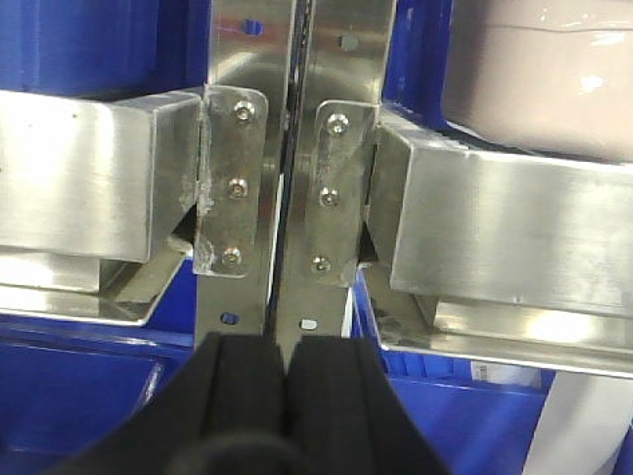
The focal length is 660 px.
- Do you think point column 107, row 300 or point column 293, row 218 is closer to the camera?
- Point column 107, row 300
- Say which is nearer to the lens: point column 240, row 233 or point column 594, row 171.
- Point column 594, row 171
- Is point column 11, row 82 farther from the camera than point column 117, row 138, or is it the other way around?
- Point column 11, row 82
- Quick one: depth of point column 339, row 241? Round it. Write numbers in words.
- Forty-one centimetres
